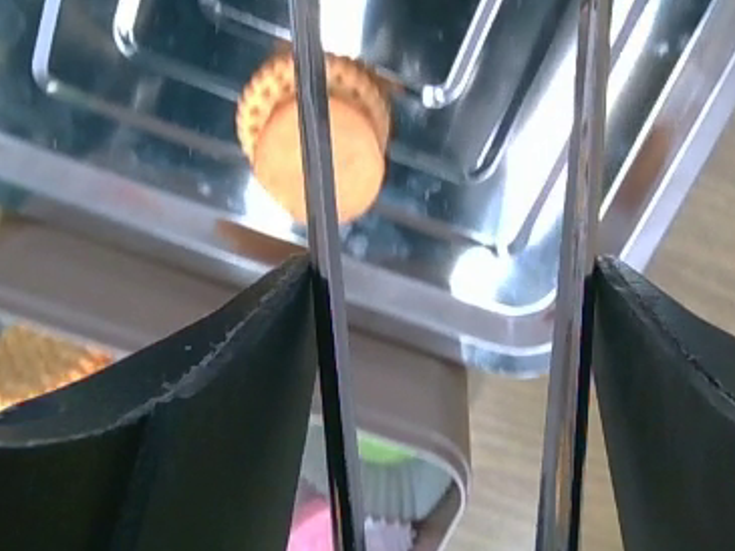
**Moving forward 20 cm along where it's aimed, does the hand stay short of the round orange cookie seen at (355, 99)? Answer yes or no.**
no

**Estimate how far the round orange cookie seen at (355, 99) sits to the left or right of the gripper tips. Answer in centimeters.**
left 3.0 cm

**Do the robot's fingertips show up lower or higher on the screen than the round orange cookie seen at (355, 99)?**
lower

